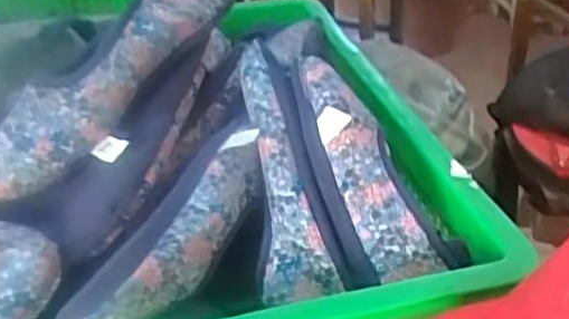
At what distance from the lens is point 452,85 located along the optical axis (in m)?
1.58

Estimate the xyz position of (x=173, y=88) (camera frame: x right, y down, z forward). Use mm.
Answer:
(-92, -59, 624)

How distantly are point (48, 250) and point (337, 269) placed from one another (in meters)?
0.20

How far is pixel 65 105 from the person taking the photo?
0.56 m

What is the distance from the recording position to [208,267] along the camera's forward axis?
0.54 metres

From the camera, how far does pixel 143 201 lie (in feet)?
1.82

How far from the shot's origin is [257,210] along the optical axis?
604 mm

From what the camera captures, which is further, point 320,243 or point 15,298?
point 320,243

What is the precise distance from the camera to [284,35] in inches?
32.44

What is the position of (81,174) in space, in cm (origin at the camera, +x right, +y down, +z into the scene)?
(-14.8, 1.1, 54.8)

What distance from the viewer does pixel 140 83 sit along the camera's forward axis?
0.60 meters

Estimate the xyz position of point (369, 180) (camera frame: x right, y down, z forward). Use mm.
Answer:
(66, 16, 582)

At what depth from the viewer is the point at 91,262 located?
0.53 metres

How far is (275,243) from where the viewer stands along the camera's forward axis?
59.1 cm

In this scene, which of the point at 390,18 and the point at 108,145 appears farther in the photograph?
the point at 390,18

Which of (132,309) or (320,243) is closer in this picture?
(132,309)

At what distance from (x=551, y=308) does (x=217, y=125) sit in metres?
0.37

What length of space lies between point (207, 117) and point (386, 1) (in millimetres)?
1251

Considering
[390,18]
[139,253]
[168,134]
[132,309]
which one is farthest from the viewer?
[390,18]

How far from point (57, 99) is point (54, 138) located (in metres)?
0.03

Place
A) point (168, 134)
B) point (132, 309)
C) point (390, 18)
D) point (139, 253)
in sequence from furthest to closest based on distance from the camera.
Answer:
point (390, 18)
point (168, 134)
point (139, 253)
point (132, 309)

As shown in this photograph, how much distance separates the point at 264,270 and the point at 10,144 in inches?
8.28

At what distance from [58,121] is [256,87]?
16.0cm
